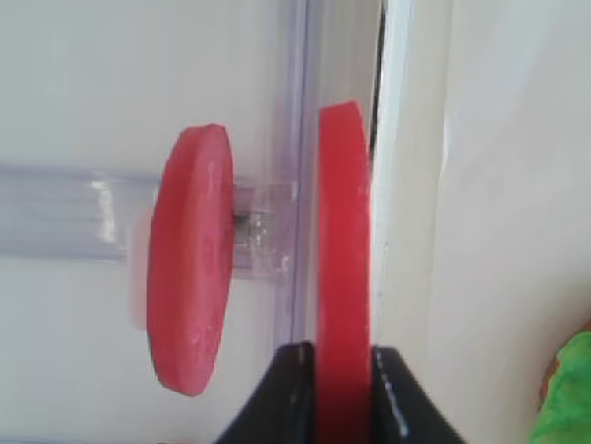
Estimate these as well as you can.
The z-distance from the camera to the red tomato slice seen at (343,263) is 10.0 centimeters.
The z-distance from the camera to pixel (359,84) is 23.2 centimeters.
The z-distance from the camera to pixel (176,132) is 24.2 centimeters.
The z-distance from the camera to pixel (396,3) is 22.2 centimeters.
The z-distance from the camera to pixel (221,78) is 23.5 centimeters.
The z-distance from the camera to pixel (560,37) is 22.1 centimeters.
